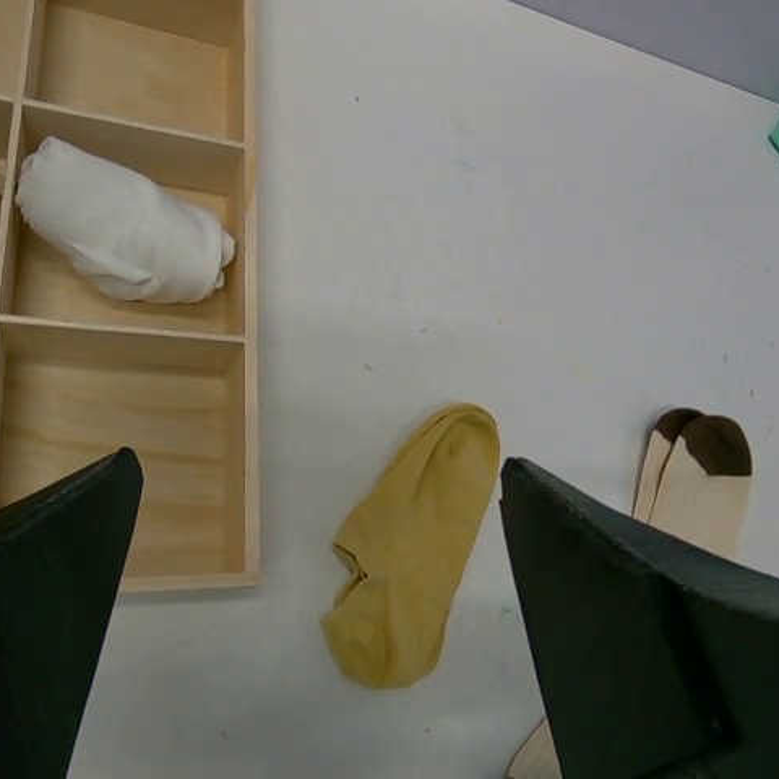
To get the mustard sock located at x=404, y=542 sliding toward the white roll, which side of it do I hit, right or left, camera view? right
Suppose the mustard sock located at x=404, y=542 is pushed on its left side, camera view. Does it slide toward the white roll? no
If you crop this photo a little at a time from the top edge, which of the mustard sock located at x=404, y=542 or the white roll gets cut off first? the white roll
